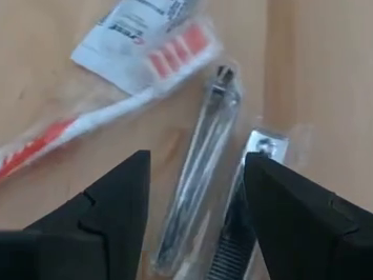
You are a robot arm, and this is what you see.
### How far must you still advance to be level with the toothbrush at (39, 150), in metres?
Roughly 0.028 m.

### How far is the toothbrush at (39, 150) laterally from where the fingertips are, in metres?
0.065 m left.

